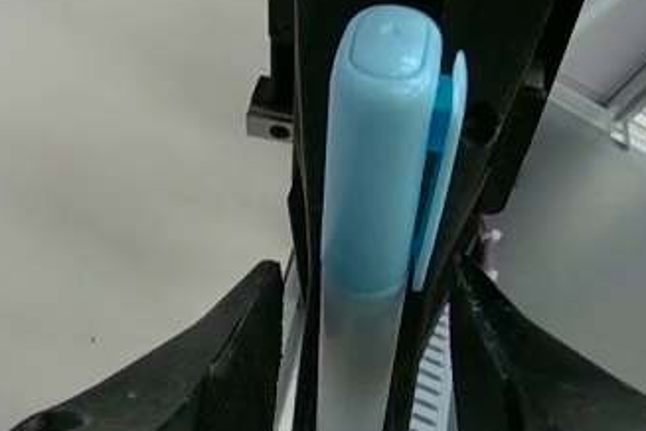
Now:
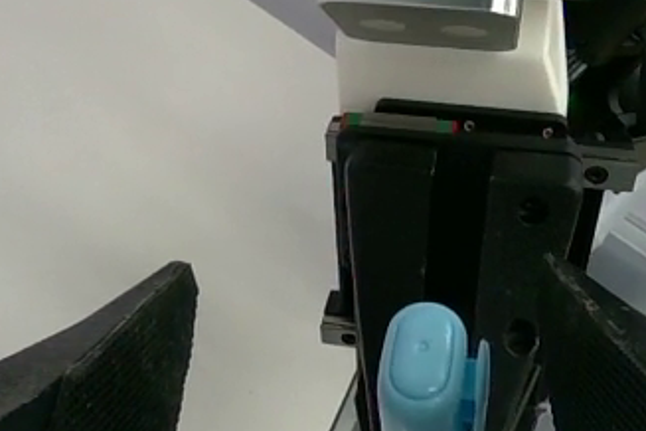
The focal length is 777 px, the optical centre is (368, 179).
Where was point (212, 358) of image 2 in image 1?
[130, 275]
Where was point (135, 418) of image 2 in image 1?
on the gripper
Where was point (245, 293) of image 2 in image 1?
[158, 201]
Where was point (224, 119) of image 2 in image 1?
[108, 13]
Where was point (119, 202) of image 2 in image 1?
[0, 120]
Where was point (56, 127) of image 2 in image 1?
out of view
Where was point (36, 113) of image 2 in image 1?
out of view
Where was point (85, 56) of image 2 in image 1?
out of view
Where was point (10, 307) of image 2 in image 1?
out of view
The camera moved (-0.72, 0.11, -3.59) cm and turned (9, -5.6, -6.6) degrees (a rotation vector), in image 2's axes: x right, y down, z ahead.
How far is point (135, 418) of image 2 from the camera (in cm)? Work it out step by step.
Match in image 1: it moves with the camera, so can't triangulate
Estimated depth ~ 11.1 cm
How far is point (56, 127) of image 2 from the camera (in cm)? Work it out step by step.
Match in image 1: out of view, so can't triangulate
Estimated depth ~ 55.1 cm
